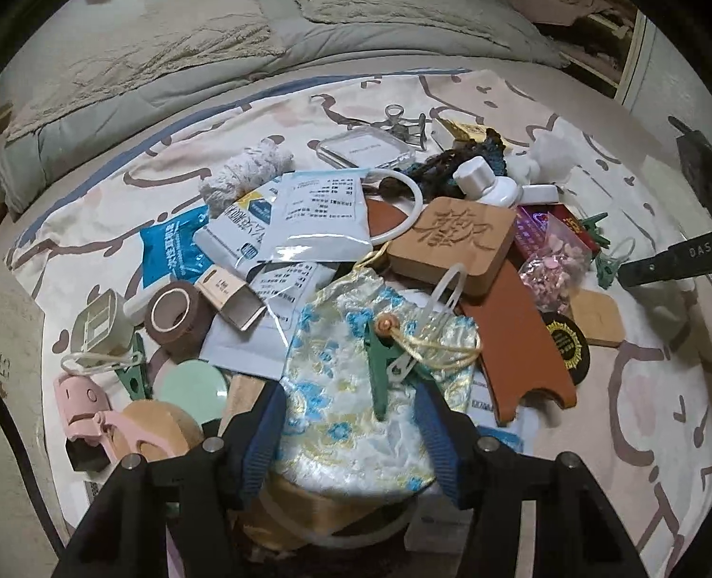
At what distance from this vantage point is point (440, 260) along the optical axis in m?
0.15

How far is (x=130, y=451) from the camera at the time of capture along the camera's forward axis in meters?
0.10

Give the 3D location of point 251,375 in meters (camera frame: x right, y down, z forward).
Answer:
(-0.055, 0.045, 0.142)

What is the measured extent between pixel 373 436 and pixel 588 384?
0.14 meters

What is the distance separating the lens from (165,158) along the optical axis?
0.26 meters

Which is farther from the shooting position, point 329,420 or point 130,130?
point 130,130

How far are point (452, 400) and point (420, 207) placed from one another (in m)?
0.12

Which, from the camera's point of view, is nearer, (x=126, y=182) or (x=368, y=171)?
(x=368, y=171)

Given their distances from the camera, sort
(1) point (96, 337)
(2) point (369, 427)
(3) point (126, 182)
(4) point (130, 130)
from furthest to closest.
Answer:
(4) point (130, 130), (3) point (126, 182), (1) point (96, 337), (2) point (369, 427)

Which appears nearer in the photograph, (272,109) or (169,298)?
(169,298)

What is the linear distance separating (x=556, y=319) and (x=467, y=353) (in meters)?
0.07

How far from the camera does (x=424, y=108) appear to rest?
33.1 centimetres

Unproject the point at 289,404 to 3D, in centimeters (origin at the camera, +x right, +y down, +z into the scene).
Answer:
(-2.7, 4.7, 11.2)

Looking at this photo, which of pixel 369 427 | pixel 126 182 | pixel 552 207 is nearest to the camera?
pixel 369 427

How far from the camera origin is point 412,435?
0.11 meters

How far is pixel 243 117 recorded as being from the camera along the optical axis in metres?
0.29

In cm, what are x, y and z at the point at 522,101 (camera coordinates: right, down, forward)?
(29.4, -34.0, 37.8)

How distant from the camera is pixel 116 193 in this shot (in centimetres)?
24.6

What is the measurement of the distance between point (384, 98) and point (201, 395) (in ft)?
1.27

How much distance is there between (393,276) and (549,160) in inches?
7.86

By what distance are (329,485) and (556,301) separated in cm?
16.9

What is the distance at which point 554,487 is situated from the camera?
5.1cm

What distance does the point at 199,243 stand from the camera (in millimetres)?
190
